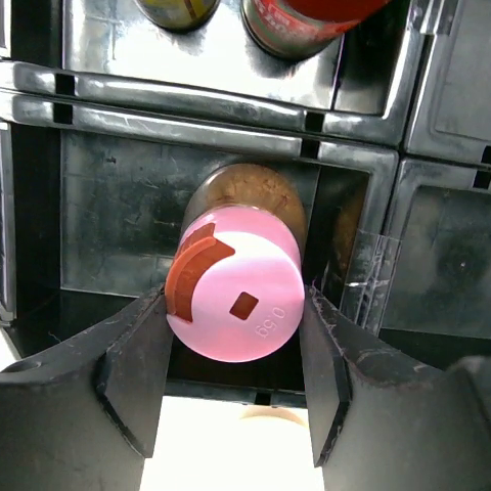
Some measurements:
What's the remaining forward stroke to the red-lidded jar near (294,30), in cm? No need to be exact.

7 centimeters.

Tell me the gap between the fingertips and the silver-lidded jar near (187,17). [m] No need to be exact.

0.13 meters.

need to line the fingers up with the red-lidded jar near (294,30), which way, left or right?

Right.

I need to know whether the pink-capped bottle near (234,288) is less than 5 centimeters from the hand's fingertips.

Yes.

